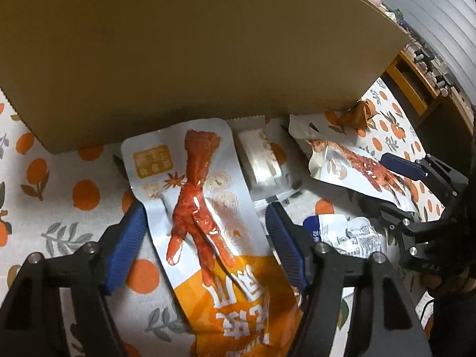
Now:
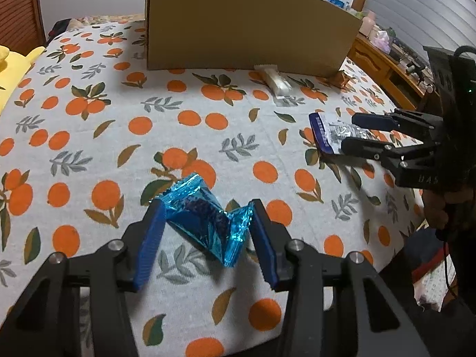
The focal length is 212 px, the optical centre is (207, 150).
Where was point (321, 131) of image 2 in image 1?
hidden
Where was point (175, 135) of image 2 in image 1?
hidden
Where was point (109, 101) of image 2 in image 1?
[10, 228]
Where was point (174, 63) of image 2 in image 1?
[83, 141]
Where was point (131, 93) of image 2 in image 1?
[31, 211]
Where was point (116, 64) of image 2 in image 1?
[19, 137]
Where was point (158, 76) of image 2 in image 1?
[64, 168]
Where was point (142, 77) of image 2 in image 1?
[43, 172]
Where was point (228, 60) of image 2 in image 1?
[173, 122]
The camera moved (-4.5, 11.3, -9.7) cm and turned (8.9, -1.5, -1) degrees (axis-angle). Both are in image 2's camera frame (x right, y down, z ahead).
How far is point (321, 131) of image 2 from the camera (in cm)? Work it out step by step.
Match in image 1: hidden, so can't triangulate
Depth ≈ 19.6 cm
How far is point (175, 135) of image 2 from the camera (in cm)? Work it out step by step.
Match in image 1: hidden, so can't triangulate
Depth ≈ 16.9 cm
